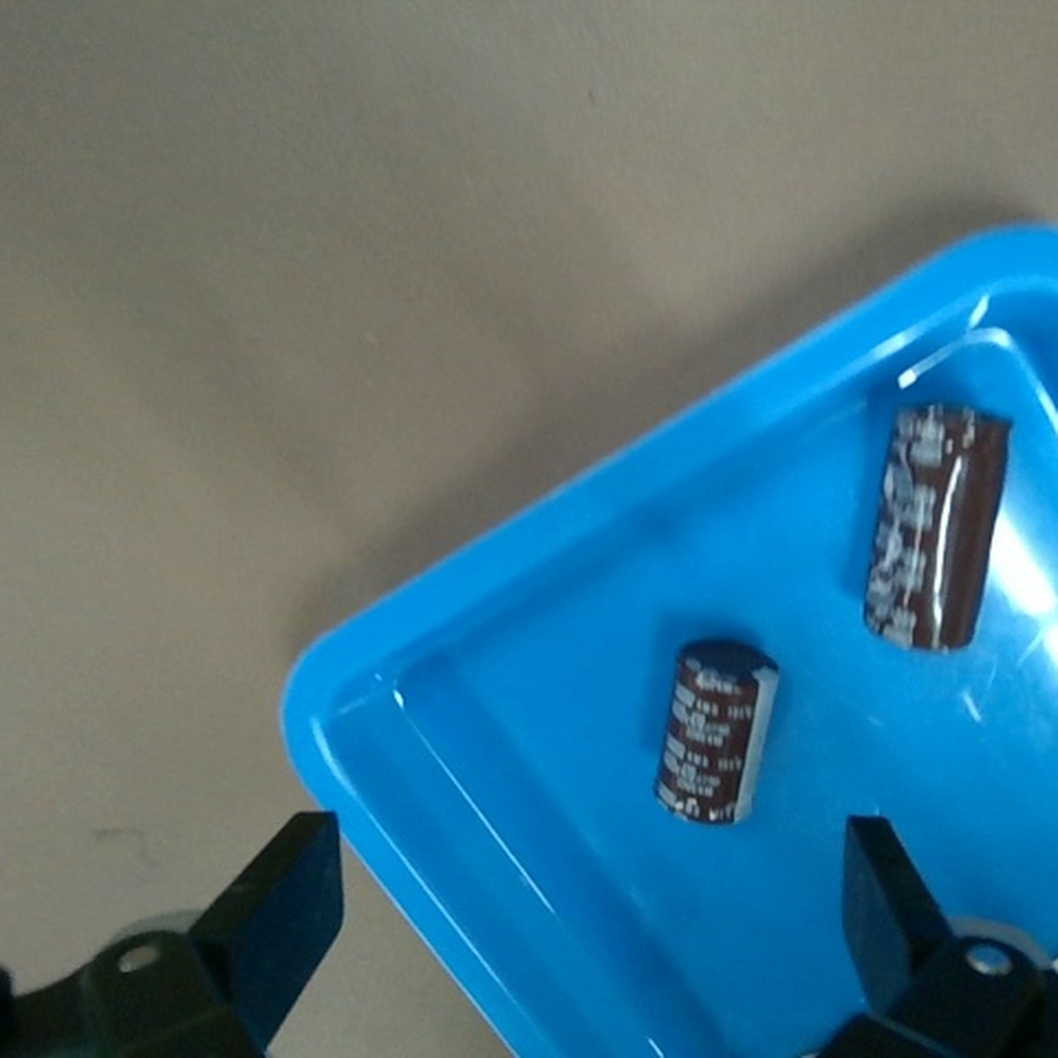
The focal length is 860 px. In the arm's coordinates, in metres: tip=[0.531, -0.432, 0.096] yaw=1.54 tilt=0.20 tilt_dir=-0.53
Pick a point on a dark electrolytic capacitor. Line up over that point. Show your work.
Dark electrolytic capacitor: pixel (724, 684)
Going straight down, the gripper lands at: (644, 655)
Gap right in the picture ≈ 0.024 m
Gap up in the picture ≈ 0.004 m
Picture right, in the arm's axes = (cos(yaw), sin(yaw)) = (cos(1.54), sin(1.54)) = (0.031, 1.000)
Picture up, in the arm's axes = (-sin(yaw), cos(yaw)) = (-1.000, 0.031)
Move = gap right × picture right + gap up × picture up = 0.024 × (0.031, 1.000) + 0.004 × (-1.000, 0.031) = (-0.003, 0.024) m
Goal = tip + move = (0.531, -0.432) + (-0.003, 0.024) = (0.528, -0.408) m
Distance to move = √((-0.003)² + 0.024²) = 0.024 m
Already lined up (within 0.02 m)? 0.024 ≥ 0.02, so no
